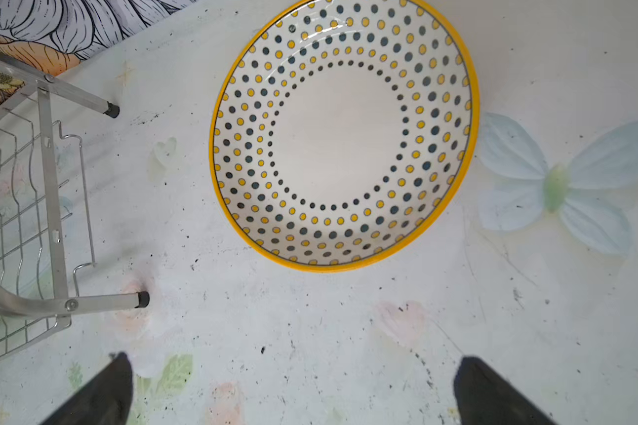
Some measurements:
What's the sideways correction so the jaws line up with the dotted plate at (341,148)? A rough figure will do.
My estimate is 41 mm to the right.
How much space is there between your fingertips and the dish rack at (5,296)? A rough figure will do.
Something like 261 mm.
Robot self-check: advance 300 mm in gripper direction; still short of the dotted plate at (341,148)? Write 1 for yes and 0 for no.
0
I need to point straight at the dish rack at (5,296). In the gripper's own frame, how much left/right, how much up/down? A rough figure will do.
Move 211 mm to the left and 89 mm down.
